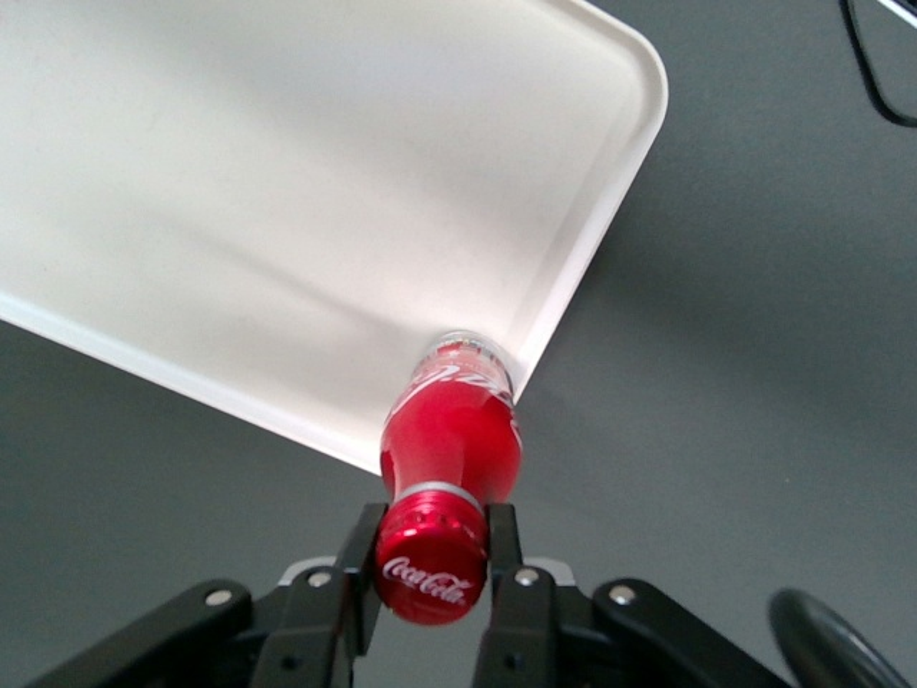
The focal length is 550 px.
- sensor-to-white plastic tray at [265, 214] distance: 0.283 m.
